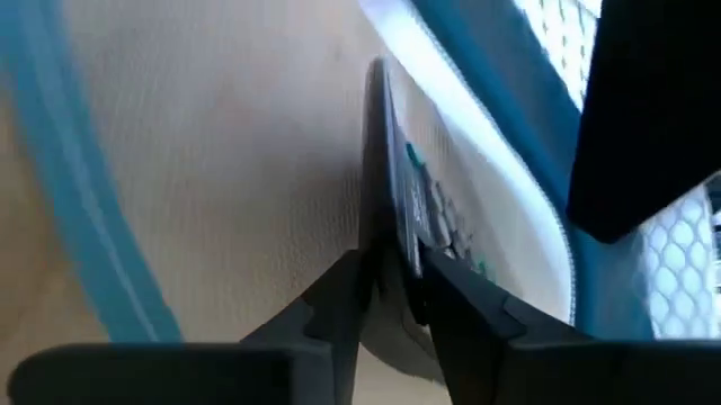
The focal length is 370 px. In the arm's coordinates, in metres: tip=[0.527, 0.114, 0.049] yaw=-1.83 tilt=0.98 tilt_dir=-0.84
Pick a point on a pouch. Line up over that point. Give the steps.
Pouch: at (227, 147)
Spot straight below the gripper: (295, 292)
Gap right in the picture ≈ -0.037 m
Gap up in the picture ≈ 0.055 m
Picture right, in the arm's axes = (cos(yaw), sin(yaw)) = (cos(-1.83), sin(-1.83)) = (-0.256, -0.967)
Picture up, in the arm's axes = (-sin(yaw), cos(yaw)) = (0.967, -0.256)
Move = gap right · picture right + gap up · picture up = -0.037 · (-0.256, -0.967) + 0.055 · (0.967, -0.256) = (0.063, 0.022) m
New position = tip + move = (0.527, 0.114) + (0.063, 0.022) = (0.590, 0.136) m
Distance to move = √(0.063² + 0.022²) = 0.067 m
Already lined up (within 0.02 m)? 0.067 ≥ 0.02, so no
